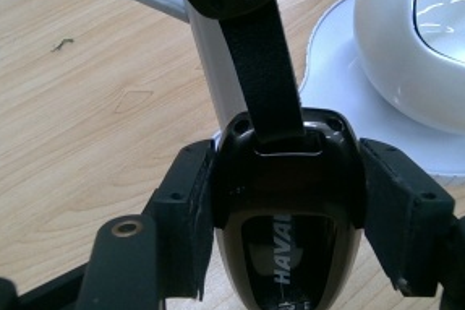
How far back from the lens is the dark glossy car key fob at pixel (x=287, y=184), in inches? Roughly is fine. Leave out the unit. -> 3
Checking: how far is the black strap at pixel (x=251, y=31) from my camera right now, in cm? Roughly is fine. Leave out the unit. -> 7
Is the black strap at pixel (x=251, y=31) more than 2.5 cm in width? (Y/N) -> N
